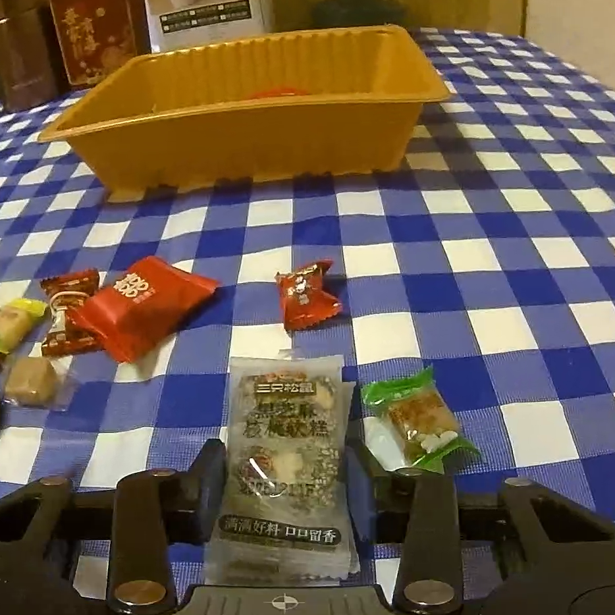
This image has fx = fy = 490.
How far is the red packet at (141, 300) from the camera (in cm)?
23.2
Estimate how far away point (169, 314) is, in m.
0.23
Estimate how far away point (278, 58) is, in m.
0.41
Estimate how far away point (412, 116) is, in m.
0.27
